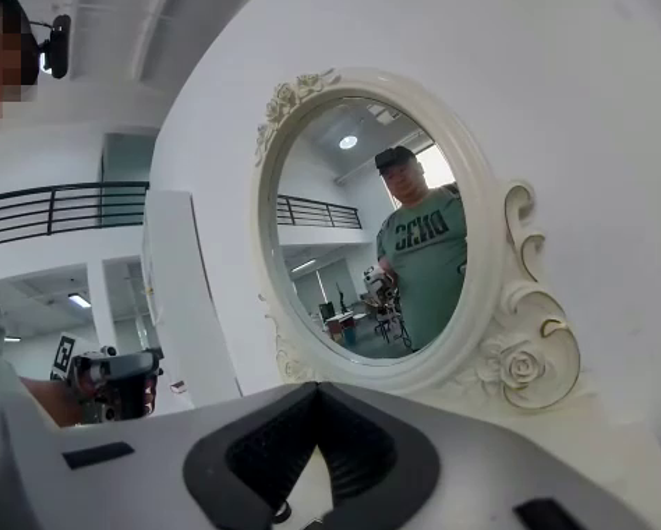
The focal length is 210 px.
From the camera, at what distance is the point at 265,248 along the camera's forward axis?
559 mm

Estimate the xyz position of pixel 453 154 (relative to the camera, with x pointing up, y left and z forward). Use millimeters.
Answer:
(153, -169, 254)

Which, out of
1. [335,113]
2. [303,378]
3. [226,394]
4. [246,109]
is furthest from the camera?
[226,394]

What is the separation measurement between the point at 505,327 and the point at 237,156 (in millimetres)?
827

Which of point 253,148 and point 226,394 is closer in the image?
point 253,148

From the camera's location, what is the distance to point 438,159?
0.28 meters

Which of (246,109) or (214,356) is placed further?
(214,356)

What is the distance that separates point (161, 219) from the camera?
35.76 inches

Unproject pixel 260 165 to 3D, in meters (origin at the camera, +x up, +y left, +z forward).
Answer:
(0.269, 0.184, 0.520)

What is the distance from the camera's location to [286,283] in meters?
0.57

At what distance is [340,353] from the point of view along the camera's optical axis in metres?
0.46

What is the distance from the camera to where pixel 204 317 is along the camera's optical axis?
918 mm

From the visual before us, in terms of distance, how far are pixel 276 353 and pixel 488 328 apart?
1.726 ft

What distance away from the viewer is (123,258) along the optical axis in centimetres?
215.6

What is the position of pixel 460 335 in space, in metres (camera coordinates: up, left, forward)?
(-0.098, -0.189, 0.269)

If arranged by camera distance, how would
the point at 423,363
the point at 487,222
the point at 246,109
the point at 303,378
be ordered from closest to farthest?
the point at 487,222 < the point at 423,363 < the point at 303,378 < the point at 246,109

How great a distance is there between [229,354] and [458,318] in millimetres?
1033

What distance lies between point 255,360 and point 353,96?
0.86 meters

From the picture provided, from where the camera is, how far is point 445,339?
0.930ft

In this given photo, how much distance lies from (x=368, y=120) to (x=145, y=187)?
3.98 m

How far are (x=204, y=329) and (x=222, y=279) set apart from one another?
0.30 m

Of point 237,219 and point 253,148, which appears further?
point 237,219

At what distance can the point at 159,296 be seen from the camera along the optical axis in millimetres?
803
